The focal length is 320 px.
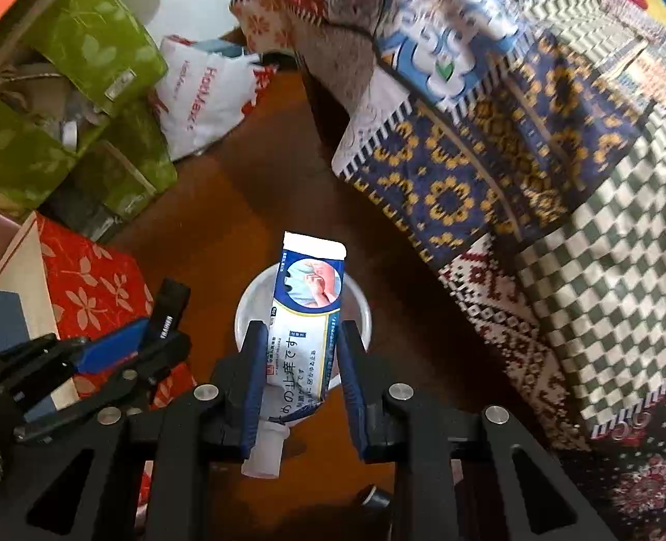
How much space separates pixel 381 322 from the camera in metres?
0.598

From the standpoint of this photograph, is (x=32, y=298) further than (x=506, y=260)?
Yes

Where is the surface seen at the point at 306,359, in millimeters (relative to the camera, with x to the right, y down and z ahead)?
(-10, 35, 121)

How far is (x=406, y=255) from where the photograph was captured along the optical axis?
62.3 cm

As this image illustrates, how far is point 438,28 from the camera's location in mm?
180

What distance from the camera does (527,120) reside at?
7.41 inches

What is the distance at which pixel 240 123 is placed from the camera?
0.761 m

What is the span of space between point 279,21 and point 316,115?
233mm

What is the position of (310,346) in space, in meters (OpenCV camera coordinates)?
(-0.008, 0.030, 0.123)

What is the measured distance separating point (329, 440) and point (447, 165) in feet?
1.731

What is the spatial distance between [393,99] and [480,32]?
9.2 centimetres

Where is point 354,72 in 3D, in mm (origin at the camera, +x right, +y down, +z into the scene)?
(28, -210, 294)

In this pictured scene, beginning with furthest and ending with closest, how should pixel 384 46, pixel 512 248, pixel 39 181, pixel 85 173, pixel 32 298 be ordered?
pixel 85 173
pixel 39 181
pixel 32 298
pixel 512 248
pixel 384 46

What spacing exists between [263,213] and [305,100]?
0.336 m

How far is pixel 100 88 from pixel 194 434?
543 mm

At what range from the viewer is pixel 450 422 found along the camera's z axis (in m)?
0.072

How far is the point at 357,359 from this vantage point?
0.098 meters

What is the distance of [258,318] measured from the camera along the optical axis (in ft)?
1.594

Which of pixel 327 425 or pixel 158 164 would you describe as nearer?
pixel 327 425

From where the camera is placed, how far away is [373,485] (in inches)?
20.35

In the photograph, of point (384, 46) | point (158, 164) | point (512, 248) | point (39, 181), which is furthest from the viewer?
point (158, 164)

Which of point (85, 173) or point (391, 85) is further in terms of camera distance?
point (85, 173)

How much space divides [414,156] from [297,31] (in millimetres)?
237
